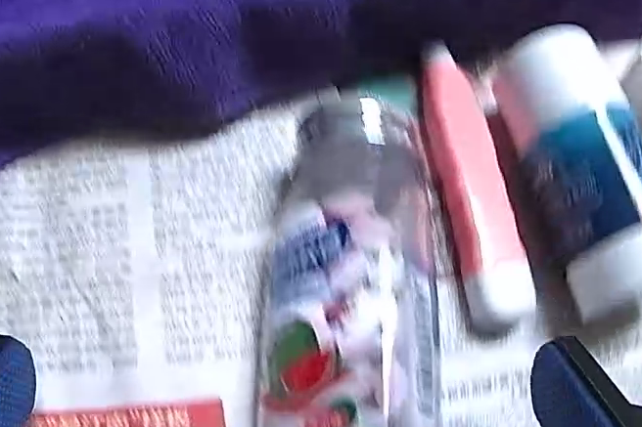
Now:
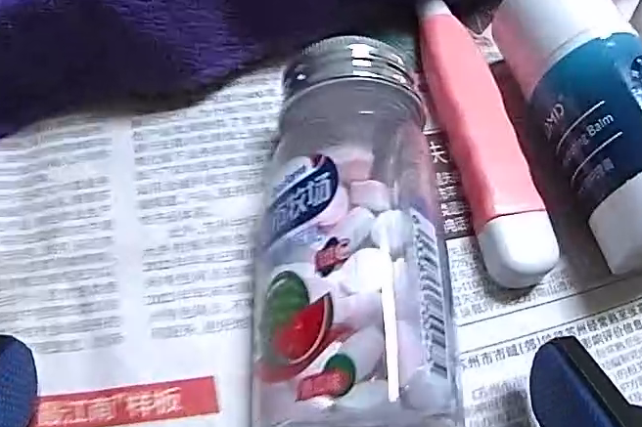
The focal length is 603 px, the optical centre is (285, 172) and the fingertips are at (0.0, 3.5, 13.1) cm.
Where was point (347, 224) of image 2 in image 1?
[348, 267]
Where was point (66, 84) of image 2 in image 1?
[86, 115]
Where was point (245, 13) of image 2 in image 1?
[259, 54]
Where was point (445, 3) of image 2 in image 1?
[448, 49]
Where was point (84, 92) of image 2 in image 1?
[103, 121]
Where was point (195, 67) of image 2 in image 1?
[211, 105]
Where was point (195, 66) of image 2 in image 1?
[211, 104]
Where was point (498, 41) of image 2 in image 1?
[496, 93]
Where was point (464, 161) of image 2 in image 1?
[456, 209]
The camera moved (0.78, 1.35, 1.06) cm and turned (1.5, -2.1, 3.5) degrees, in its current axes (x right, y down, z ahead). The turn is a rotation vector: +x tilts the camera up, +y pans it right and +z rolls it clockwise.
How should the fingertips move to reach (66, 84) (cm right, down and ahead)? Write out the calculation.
In image 1: (86, 115)
Lens distortion: significant, but it mostly cancels in the depth
With the camera's turn undone = (86, 115) rotated by (-1.5, 2.1, -3.5) degrees = (108, 143)
Disparity in y = 143 − 84 = 59 px
Pixels from centre = 143 − 172 = -29 px
Depth = (focal length × move down − pixels from centre × move ahead) / disparity = (603 × 1.35 − (-29) × 1.06) / 59 = (814.05 − (-30.74)) / 59 = 844.79 / 59 = 14.3 cm
Right of the camera ≈ -5.5 cm
Down from the camera ≈ -2.2 cm
From the fingertips = (right, down, depth) − fingertips = (-5.5, -2.2, 14.3) − (0.0, 3.5, 13.1) = (-5.5, -5.7, 1.2) cm
Would the fingertips close on that exact spot? no
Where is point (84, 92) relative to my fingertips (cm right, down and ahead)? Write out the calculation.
In image 1: (103, 121)
Lens distortion: small
With the camera's turn undone = (103, 121) rotated by (-1.5, 2.1, -3.5) degrees = (125, 148)
Disparity in y = 148 − 92 = 56 px
Pixels from centre = 148 − 172 = -24 px
Depth = (focal length × move down − pixels from centre × move ahead) / disparity = (603 × 1.35 − (-24) × 1.06) / 56 = (814.05 − (-25.44)) / 56 = 839.49 / 56 = 15.0 cm
Right of the camera ≈ -5.2 cm
Down from the camera ≈ -2.1 cm
From the fingertips = (right, down, depth) − fingertips = (-5.2, -2.1, 15.0) − (0.0, 3.5, 13.1) = (-5.2, -5.6, 1.9) cm
Would the fingertips close on that exact spot? no
